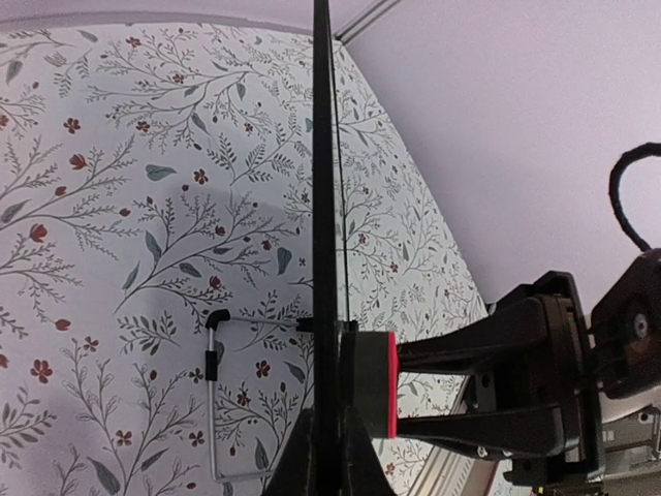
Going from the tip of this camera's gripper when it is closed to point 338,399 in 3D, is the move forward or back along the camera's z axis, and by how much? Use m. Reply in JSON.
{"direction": "back", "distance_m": 0.018}

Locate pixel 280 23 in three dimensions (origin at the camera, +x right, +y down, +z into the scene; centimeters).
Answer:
(-8.6, -40.0, 55.3)

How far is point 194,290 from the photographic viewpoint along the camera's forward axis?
29.7cm

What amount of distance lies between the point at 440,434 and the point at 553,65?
695mm

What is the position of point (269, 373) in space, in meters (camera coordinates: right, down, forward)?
(-0.056, 0.125, 0.320)

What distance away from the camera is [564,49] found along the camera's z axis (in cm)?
49.3

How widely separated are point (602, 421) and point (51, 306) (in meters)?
0.34

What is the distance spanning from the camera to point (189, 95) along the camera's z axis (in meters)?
0.36

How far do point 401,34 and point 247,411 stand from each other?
30.13 inches

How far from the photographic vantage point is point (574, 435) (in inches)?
4.10

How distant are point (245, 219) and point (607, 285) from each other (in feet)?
2.37

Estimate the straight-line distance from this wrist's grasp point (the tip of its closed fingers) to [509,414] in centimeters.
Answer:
7.4

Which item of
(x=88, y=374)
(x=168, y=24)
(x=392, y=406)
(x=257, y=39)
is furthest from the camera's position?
(x=257, y=39)

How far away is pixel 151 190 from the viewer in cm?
29.7

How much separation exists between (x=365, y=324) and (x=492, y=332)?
31.3 centimetres

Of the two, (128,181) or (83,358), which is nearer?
(83,358)

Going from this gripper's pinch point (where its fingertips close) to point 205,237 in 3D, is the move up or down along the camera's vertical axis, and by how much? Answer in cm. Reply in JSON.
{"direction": "up", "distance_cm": 5.8}

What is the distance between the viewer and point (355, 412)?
87 millimetres

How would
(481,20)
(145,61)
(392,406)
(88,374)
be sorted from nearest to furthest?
(392,406), (88,374), (145,61), (481,20)

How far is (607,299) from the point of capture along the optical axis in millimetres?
93

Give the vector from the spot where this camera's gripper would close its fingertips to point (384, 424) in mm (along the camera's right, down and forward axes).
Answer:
(19, 8, 12)

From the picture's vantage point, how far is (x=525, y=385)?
0.454 ft

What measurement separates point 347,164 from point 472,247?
394mm

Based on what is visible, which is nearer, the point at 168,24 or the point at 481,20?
the point at 168,24

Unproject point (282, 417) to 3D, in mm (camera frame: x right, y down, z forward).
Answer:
(-44, 170, 312)

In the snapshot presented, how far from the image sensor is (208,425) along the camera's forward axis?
0.851 ft

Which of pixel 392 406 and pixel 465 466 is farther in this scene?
pixel 465 466
